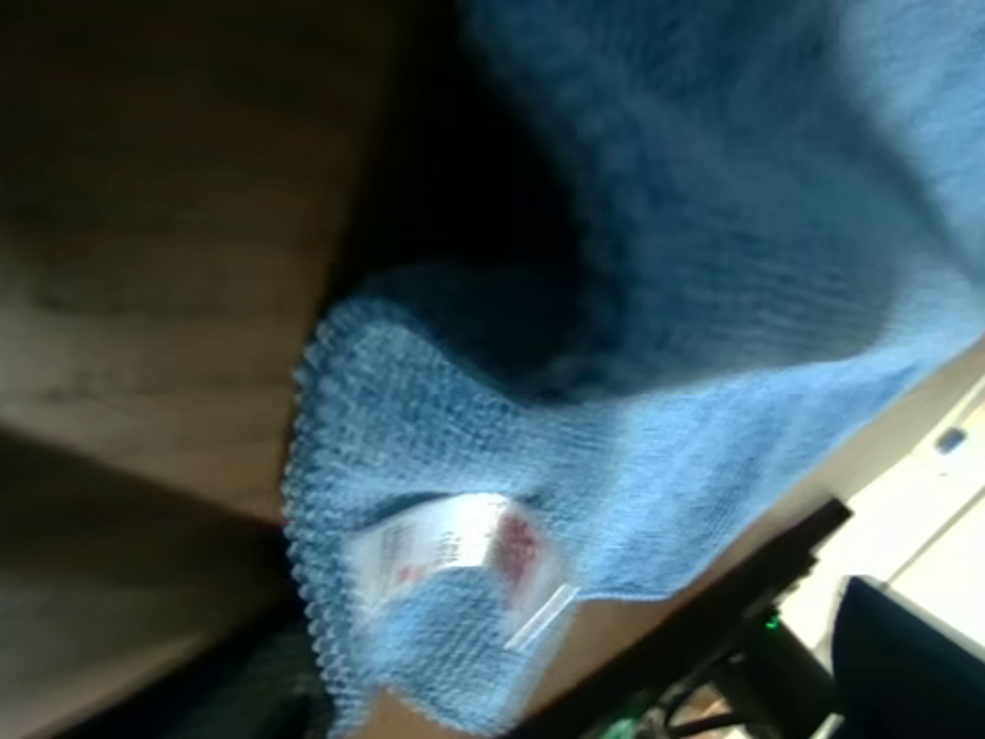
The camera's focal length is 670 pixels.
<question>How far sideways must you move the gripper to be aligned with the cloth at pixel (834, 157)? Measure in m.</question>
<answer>right by 0.037 metres</answer>
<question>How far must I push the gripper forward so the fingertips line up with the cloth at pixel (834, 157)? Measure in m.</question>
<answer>0.029 metres</answer>
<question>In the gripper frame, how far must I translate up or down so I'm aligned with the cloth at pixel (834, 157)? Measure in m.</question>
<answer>up by 0.058 metres</answer>
